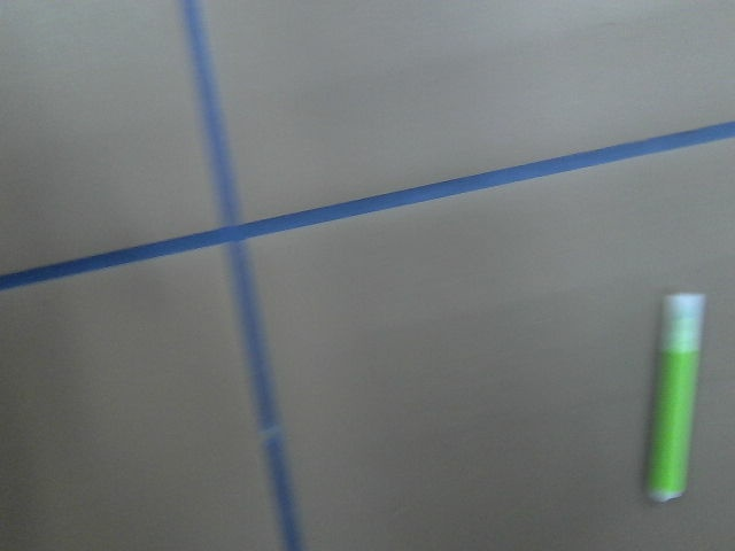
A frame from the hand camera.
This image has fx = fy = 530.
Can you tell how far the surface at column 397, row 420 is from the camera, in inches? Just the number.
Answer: 14.1
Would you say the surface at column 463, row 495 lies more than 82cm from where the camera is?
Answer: no
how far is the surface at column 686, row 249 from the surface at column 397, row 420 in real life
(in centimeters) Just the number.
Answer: 21.9
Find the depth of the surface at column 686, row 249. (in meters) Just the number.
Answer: 0.347
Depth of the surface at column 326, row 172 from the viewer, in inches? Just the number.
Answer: 13.7
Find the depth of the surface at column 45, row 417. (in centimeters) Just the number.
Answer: 36.1
